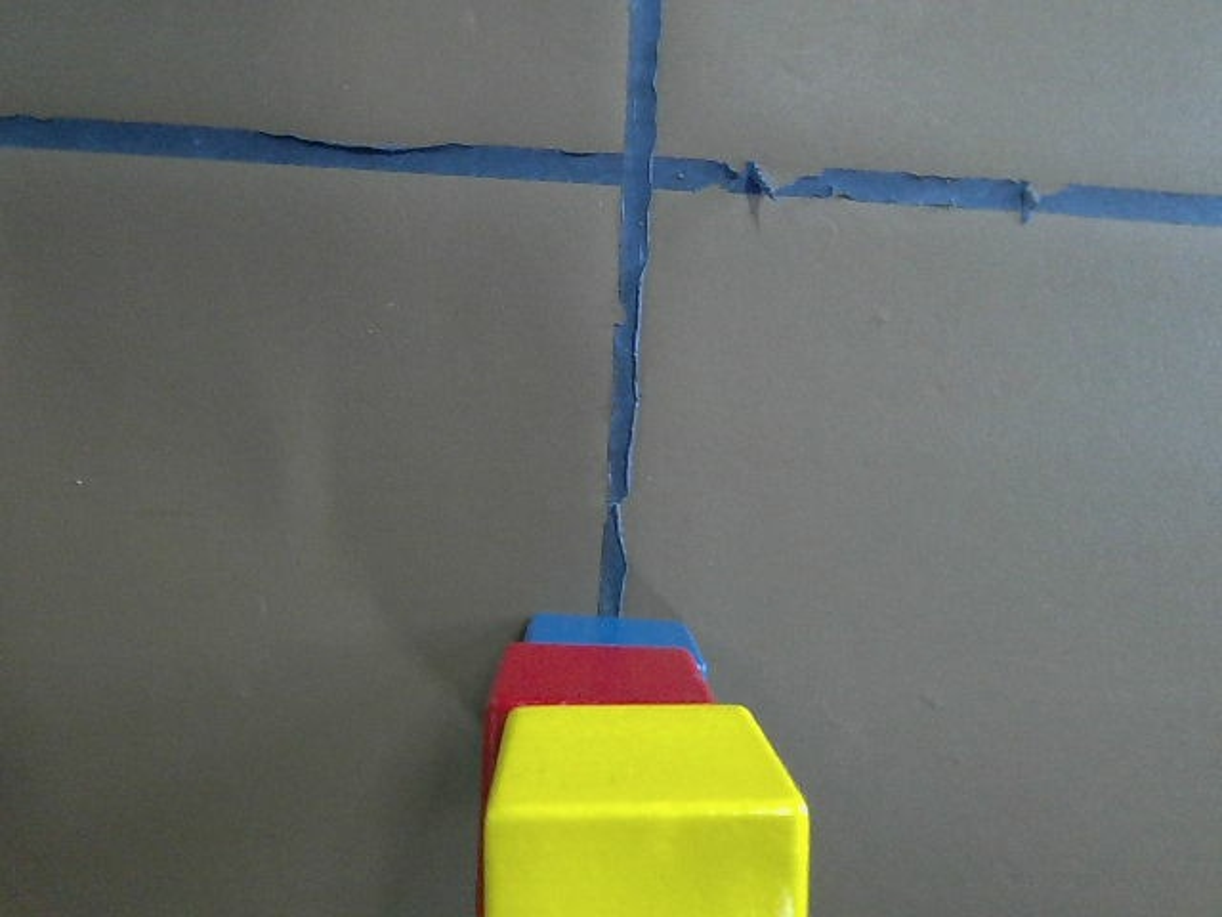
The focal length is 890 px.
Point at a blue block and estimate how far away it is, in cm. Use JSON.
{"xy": [548, 629], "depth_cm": 27.1}
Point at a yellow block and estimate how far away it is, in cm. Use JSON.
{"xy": [638, 810], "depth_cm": 14.1}
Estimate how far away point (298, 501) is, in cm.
28.1
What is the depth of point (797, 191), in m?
0.283
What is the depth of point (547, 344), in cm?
28.2
